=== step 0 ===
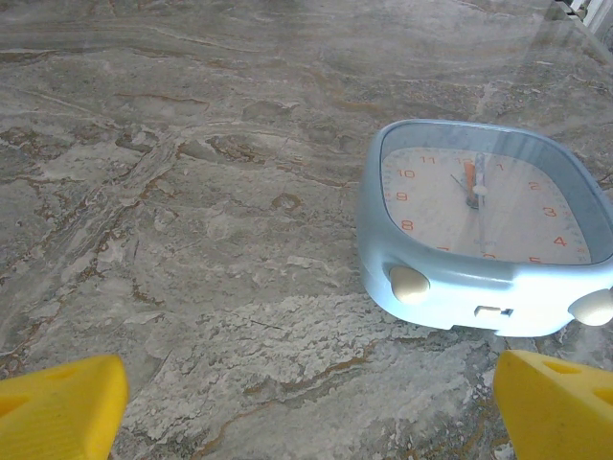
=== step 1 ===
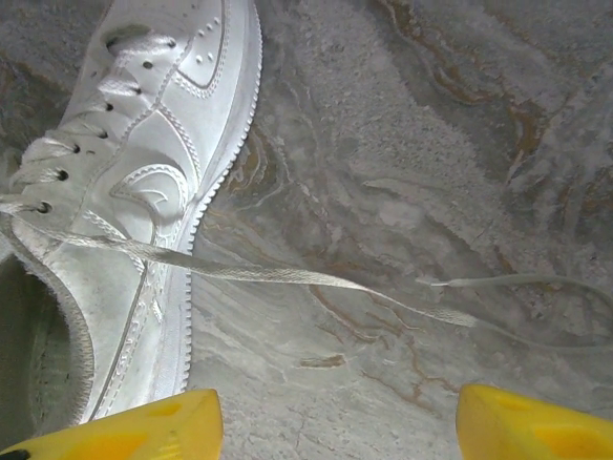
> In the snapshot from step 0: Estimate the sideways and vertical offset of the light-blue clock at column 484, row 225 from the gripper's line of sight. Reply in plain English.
64 millimetres right and 15 millimetres up, then it's aligned.
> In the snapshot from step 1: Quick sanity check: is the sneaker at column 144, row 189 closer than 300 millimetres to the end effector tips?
Yes
